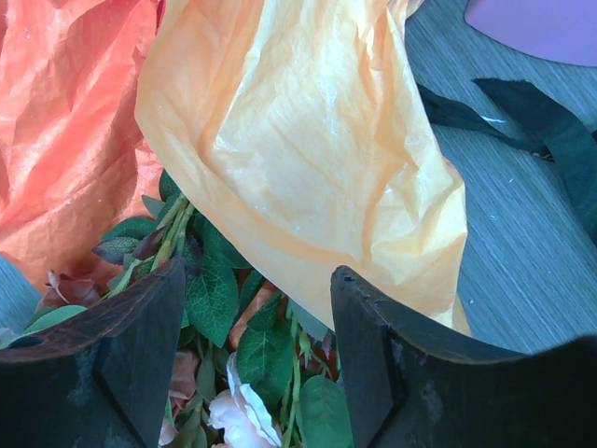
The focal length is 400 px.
<question>Would the orange paper near (2, 75) be on the left or right hand side of a person facing the camera head-on?</question>
<answer>Right</answer>
<question>To put the orange paper near (2, 75) at the image centre by sliding the object itself, should it move left or right?</question>
<answer>Right</answer>
